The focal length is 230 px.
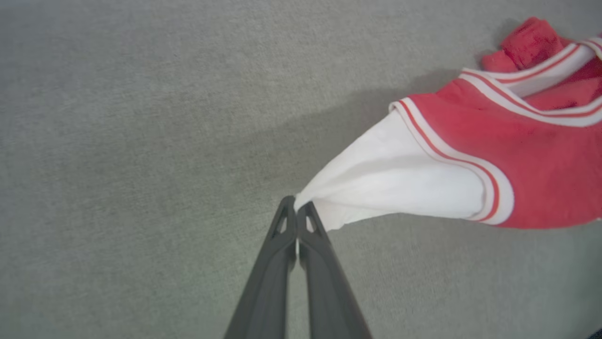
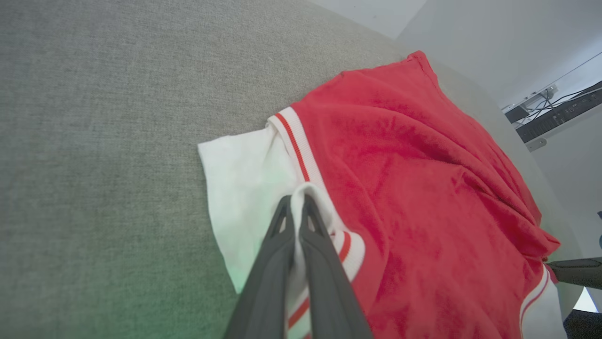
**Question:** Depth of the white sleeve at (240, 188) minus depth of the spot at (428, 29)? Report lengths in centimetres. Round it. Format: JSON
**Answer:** {"estimate_cm": -55}

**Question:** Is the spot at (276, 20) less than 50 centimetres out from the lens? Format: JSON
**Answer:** {"estimate": true}

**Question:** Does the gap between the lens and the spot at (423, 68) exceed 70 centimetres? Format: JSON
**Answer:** {"estimate": false}

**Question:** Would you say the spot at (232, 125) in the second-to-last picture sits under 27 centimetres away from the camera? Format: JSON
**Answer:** {"estimate": true}

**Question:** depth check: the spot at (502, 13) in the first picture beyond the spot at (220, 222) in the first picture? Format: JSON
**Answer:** {"estimate": true}

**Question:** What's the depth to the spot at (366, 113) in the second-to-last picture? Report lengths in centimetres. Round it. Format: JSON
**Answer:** {"estimate_cm": 19}

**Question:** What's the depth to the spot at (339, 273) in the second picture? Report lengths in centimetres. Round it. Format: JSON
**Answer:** {"estimate_cm": 7}

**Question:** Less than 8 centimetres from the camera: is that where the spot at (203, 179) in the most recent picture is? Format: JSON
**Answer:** {"estimate": false}

